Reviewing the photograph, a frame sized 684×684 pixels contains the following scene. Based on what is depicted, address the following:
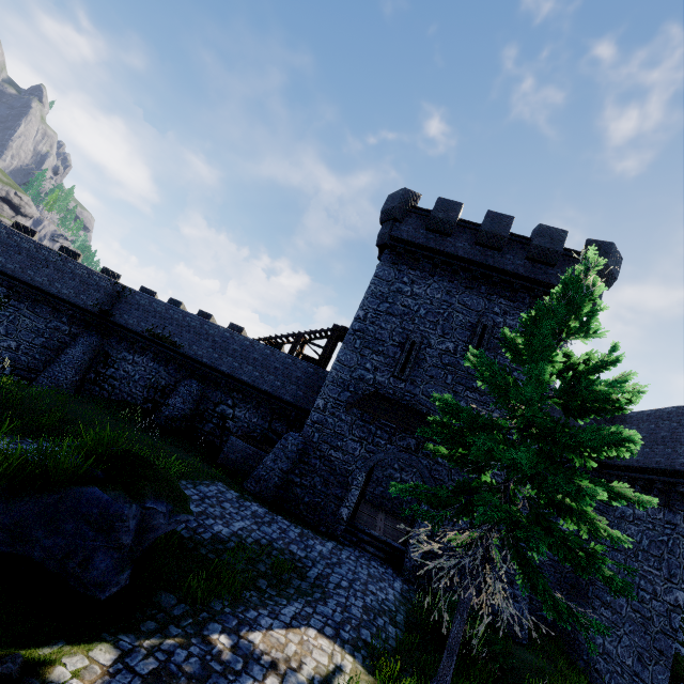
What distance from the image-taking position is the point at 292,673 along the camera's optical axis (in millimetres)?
5941

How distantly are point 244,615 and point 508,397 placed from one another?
300 inches

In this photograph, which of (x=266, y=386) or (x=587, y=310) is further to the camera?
(x=266, y=386)

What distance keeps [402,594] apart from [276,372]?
41.6 feet

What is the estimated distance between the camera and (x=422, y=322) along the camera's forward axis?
1702cm

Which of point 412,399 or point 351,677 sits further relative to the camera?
point 412,399

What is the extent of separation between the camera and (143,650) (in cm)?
507

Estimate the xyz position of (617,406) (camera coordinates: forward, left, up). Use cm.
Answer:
(742, -597, -140)

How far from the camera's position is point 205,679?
505cm

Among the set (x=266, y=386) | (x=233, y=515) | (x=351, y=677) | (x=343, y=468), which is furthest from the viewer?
(x=266, y=386)

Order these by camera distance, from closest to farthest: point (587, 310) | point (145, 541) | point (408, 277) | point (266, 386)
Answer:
point (145, 541)
point (587, 310)
point (408, 277)
point (266, 386)

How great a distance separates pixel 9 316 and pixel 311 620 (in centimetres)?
2522

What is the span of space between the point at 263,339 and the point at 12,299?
50.9ft

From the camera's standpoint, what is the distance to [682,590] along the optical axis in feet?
35.6

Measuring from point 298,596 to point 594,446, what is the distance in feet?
25.5

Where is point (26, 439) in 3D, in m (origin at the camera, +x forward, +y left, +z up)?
(9.91, 9.15, -2.83)

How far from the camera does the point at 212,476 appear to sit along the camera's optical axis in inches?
561

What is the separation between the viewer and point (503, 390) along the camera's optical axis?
321 inches

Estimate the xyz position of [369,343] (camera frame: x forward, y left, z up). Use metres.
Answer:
(17.08, -1.36, -0.08)

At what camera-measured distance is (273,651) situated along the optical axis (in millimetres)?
6258

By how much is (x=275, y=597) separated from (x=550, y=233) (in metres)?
18.2

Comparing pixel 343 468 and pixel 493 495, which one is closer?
pixel 493 495

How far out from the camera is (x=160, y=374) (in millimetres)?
22094
